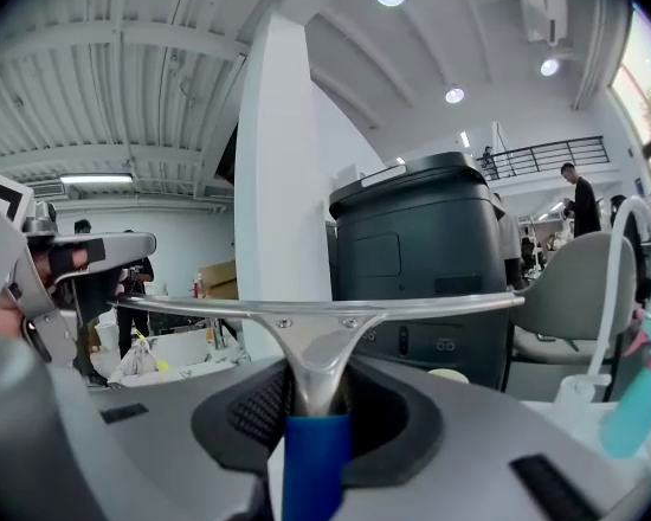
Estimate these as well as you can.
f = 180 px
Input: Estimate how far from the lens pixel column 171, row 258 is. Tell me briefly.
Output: From where the picture was taken, pixel column 171, row 258 is about 276.8 centimeters away.
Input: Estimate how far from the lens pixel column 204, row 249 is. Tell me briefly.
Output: From where the picture was taken, pixel column 204, row 249 is about 322.8 centimeters away.
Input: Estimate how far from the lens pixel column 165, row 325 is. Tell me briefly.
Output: From where the picture was taken, pixel column 165, row 325 is about 98.9 centimeters away.
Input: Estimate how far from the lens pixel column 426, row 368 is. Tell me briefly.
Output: From where the picture was taken, pixel column 426, row 368 is about 41.2 centimeters away.
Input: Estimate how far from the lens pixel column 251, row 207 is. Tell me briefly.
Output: From where the picture was taken, pixel column 251, row 207 is about 44.3 centimeters away.
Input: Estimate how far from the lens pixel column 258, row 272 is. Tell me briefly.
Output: From where the picture was taken, pixel column 258, row 272 is about 41.7 centimeters away.
